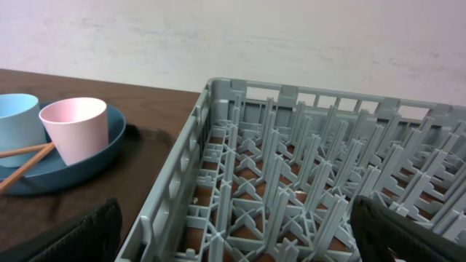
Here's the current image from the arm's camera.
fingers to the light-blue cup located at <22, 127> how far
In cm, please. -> 33.3
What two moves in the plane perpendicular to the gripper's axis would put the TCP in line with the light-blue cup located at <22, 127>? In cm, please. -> 26.5 left / 4.9 down
